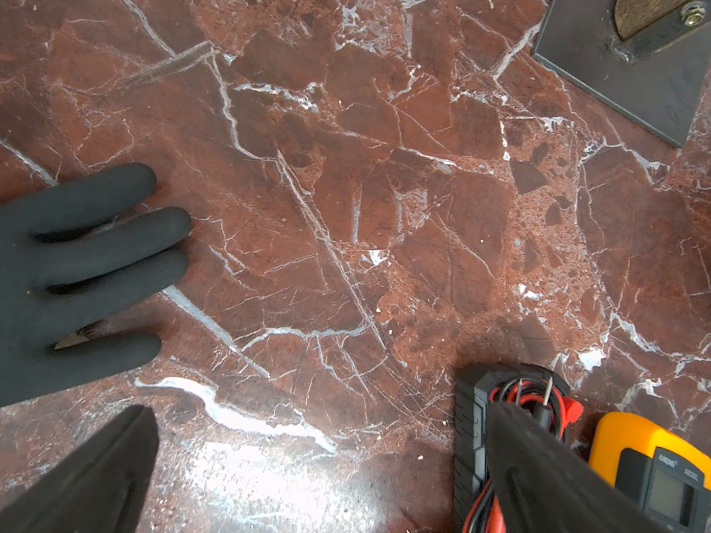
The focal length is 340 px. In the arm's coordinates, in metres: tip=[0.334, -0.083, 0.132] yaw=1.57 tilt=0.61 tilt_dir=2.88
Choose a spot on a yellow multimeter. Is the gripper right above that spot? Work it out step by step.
Yellow multimeter: at (646, 462)
Where the gripper would land: (285, 338)
Error right in the picture ~ 0.210 m
Error up in the picture ~ -0.068 m
Picture right, in the arm's axes = (cos(yaw), sin(yaw)) = (cos(1.57), sin(1.57)) = (0.001, 1.000)
Picture up, in the arm's axes = (-sin(yaw), cos(yaw)) = (-1.000, 0.001)
Move = error right * picture right + error up * picture up = 0.210 * (0.001, 1.000) + (-0.068) * (-1.000, 0.001) = (0.068, 0.210) m
New position = tip + move = (0.334, -0.083) + (0.068, 0.210) = (0.402, 0.127) m
Length of the move = sqrt(0.068**2 + 0.210**2) = 0.221 m
Lined up (within 0.02 m)? 0.221 >= 0.02, so no
